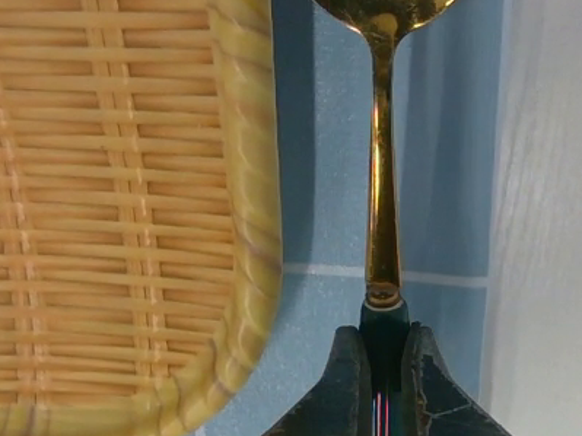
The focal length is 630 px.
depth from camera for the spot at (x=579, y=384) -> 6.7 inches
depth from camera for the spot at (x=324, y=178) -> 6.2 inches
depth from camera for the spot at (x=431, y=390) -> 3.8 inches
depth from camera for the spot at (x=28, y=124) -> 6.2 inches
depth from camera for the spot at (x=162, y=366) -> 6.5 inches
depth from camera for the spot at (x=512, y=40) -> 5.6 inches
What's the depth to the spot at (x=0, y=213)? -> 6.6 inches
